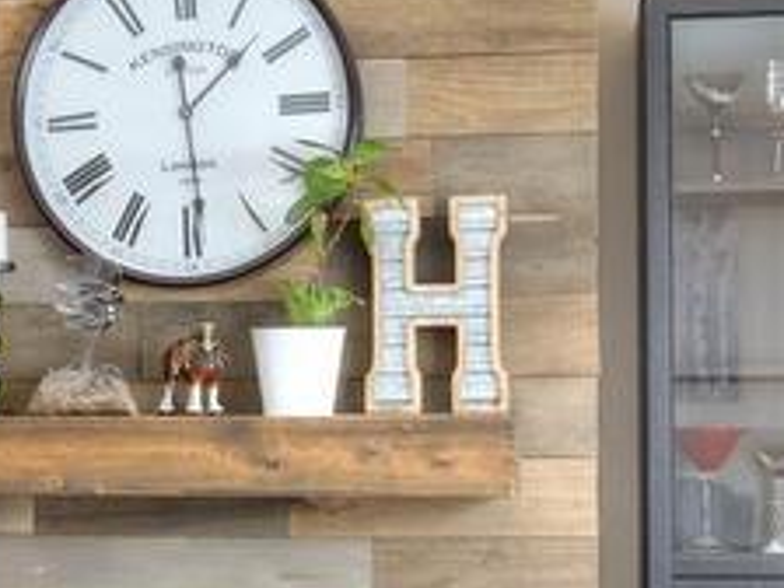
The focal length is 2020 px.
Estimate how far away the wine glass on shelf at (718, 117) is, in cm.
368.2
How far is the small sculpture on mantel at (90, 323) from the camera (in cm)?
368.6
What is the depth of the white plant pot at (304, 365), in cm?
358.6
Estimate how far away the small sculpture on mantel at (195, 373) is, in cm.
366.4
